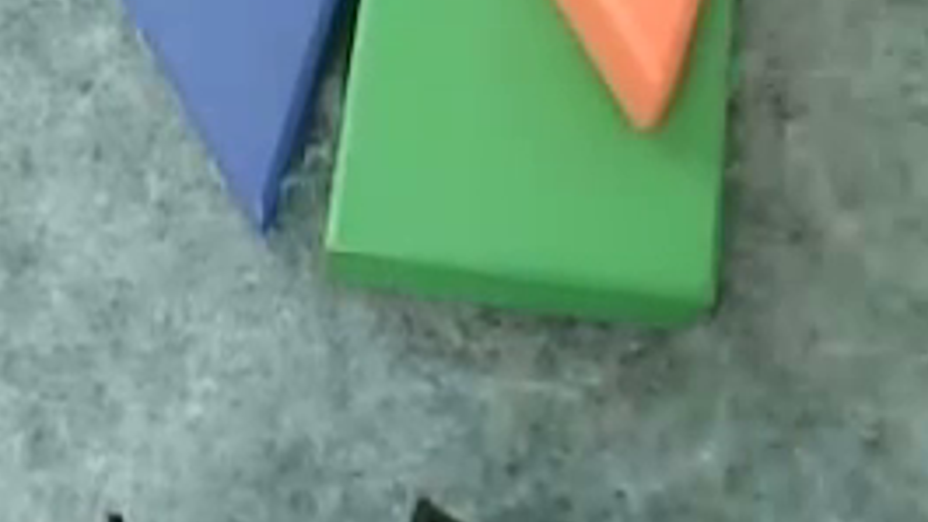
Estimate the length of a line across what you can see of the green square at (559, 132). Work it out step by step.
Actual span ~ 3.3 cm
Endpoints: (344, 104), (723, 154)
Span in pixels = sqrt((723 - 344)**2 + (154 - 104)**2) = 382 px
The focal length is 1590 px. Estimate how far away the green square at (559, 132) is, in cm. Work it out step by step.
Depth = focal length * actual span / span in pixels = 1590 * 3.3 / 382 = 13.7 cm
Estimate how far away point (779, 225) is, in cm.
14.8
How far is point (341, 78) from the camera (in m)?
0.151
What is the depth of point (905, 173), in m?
0.149
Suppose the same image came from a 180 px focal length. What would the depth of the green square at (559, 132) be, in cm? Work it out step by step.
Depth = focal length * actual span / span in pixels = 180 * 3.3 / 382 = 1.6 cm
